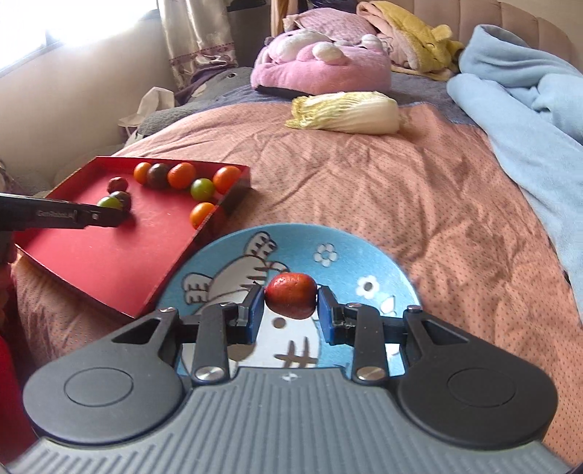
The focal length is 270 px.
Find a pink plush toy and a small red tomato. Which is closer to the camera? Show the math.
Pink plush toy: pixel (300, 59), depth ≈ 56.2 cm
Small red tomato: pixel (290, 295), depth ≈ 12.7 cm
Depths: 12.7 < 56.2
Answer: small red tomato
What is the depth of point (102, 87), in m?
1.019
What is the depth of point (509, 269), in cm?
22.6
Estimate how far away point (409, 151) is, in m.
0.373
